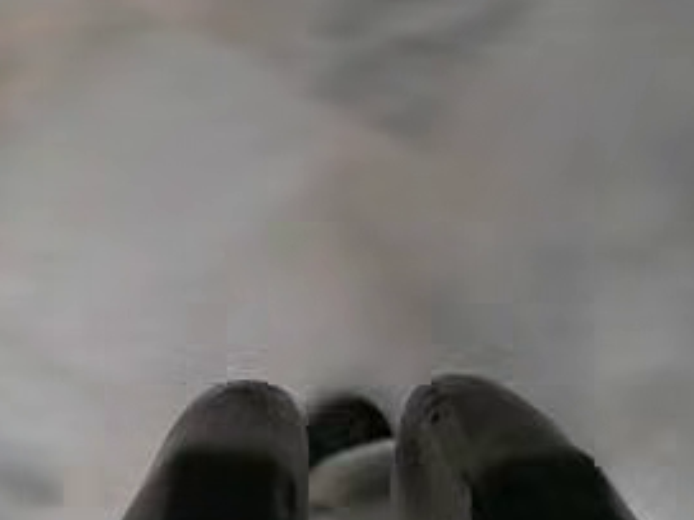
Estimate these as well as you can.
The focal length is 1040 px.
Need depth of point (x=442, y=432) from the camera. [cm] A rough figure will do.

8 cm

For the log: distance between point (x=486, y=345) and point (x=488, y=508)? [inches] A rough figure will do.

23 in

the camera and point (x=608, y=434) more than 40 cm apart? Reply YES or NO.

YES

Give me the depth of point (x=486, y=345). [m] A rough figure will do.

0.65 m

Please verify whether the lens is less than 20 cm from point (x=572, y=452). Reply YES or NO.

YES

